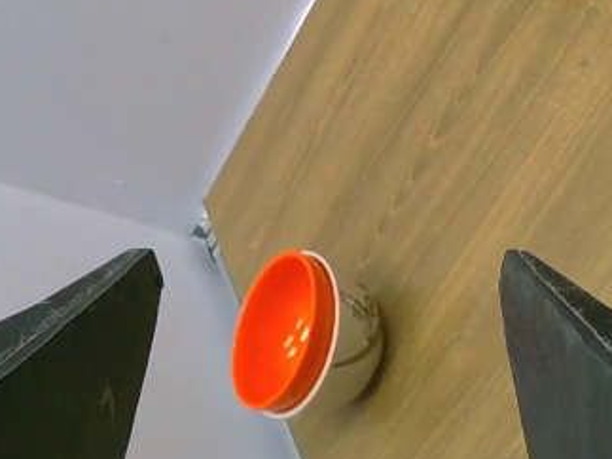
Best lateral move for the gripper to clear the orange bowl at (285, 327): right.
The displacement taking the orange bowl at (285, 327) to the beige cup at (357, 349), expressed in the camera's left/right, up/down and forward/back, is 5.4 cm to the right, 0.2 cm down and 6.3 cm back.
